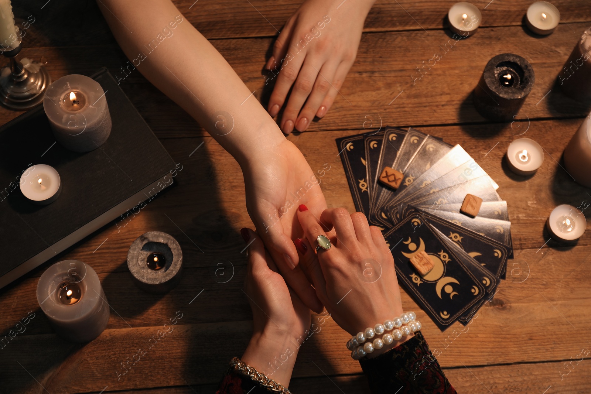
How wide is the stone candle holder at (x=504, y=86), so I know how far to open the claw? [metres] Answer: 0.055
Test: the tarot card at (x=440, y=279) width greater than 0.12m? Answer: No.
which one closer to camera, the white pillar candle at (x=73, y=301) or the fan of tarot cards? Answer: white pillar candle
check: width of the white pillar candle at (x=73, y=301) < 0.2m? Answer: Yes.
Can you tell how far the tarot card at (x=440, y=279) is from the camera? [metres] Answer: 0.688
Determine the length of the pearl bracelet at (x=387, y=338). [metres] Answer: 0.069
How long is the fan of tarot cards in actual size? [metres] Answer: 0.218
